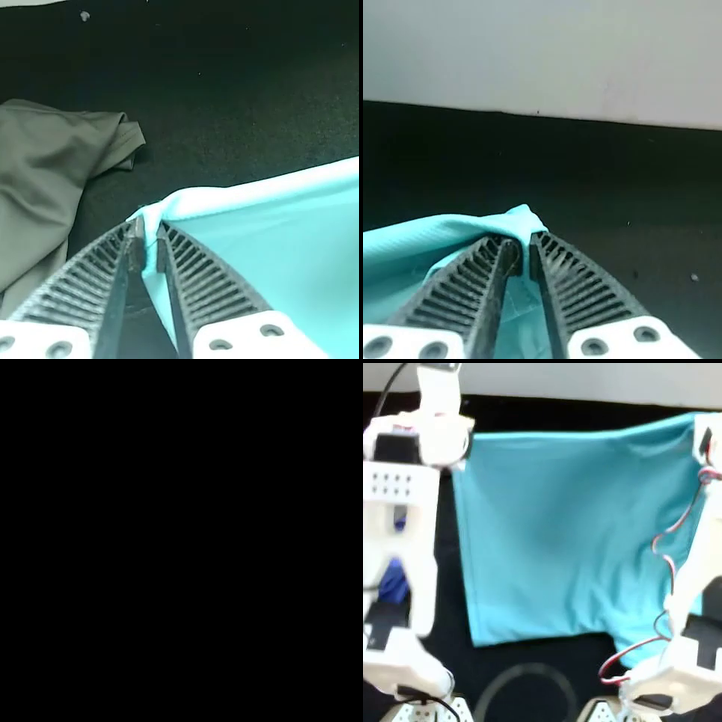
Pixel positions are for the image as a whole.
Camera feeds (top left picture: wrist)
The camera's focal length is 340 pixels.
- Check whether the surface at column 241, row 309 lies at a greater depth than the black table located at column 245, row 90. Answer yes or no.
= no
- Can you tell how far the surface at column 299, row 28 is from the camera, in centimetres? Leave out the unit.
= 37.9
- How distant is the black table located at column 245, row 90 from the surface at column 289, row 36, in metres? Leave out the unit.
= 0.084
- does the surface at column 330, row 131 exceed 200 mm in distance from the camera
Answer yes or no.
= yes
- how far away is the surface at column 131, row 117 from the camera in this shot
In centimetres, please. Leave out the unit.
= 38.2
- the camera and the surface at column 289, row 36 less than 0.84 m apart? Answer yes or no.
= yes
